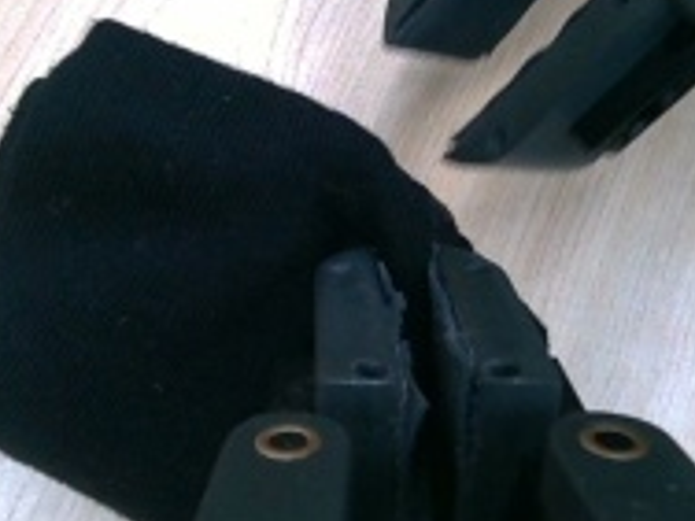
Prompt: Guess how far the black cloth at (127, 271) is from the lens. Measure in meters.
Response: From the lens, the black cloth at (127, 271) is about 0.096 m away.

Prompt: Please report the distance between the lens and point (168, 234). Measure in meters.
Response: From the viewpoint of this photo, point (168, 234) is 0.097 m away.

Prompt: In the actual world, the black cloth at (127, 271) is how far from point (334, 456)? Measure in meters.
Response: Straight-line distance, the black cloth at (127, 271) to point (334, 456): 0.042 m.

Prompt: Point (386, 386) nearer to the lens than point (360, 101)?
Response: yes

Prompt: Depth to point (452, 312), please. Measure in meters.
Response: The camera is separated from point (452, 312) by 0.087 m.

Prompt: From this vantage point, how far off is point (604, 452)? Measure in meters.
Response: The z-distance from the camera to point (604, 452) is 0.069 m.

